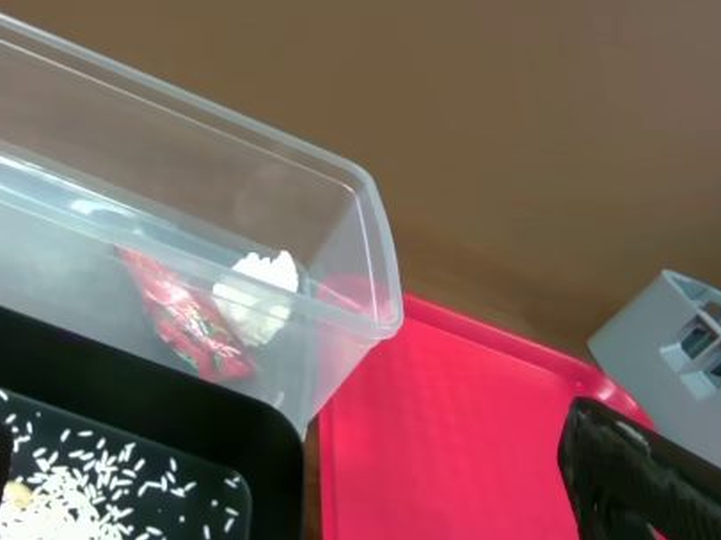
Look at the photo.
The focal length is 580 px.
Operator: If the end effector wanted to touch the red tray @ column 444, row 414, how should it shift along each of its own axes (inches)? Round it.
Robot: 4 inches right, 8 inches down, 9 inches forward
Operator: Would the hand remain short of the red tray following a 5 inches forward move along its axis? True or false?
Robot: True
